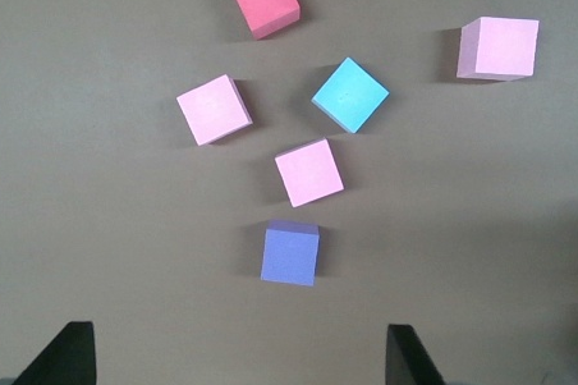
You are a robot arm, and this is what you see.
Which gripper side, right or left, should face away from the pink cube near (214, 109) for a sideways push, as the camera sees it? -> Right.
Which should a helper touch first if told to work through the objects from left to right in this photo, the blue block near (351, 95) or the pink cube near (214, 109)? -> The pink cube.
